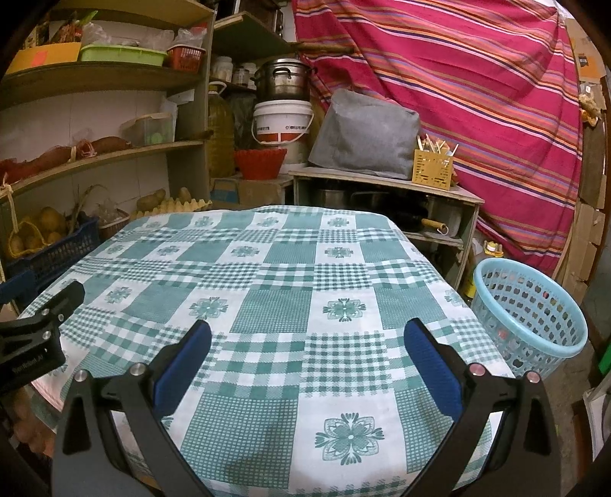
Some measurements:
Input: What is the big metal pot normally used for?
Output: Cooking food
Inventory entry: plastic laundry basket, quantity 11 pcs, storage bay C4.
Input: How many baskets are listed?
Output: 11 pcs
Input: how much behind the spot at (147, 272) is the white bucket near (282, 122)
A rough figure will do. Tell me briefly.
Output: Estimated 670 mm.
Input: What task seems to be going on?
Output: The gripper seems to be spreading or straightening a checked cloth over a table.
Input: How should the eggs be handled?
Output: Gently, without squeezing hard
Input: Need the closer of the striped red cloth near (458, 77) and the spot at (113, 329) to the camera. Tell me briefly.
Output: The spot at (113, 329), I think.
